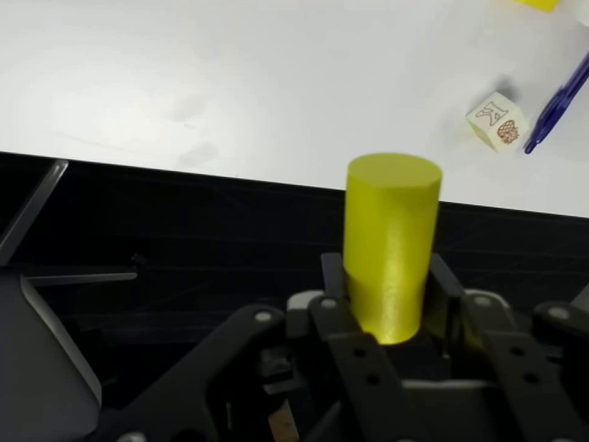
pixel (43, 274) distance to camera (m):
1.28
dist pixel (119, 196) to pixel (43, 274) (m):
0.31
closest between pixel (303, 274) and pixel (478, 82):
pixel (478, 82)
